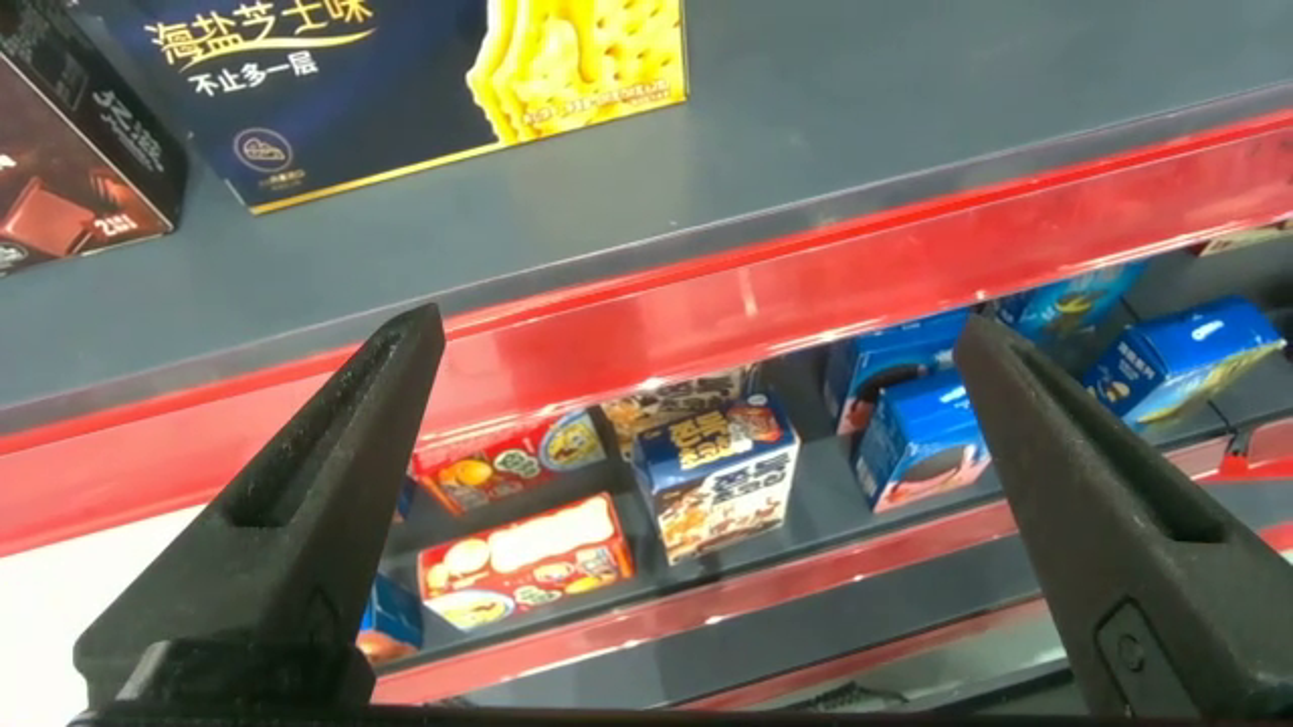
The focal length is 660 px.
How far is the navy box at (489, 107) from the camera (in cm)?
19.8
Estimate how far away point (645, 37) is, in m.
0.205
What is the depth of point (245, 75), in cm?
18.4
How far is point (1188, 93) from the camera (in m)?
0.211
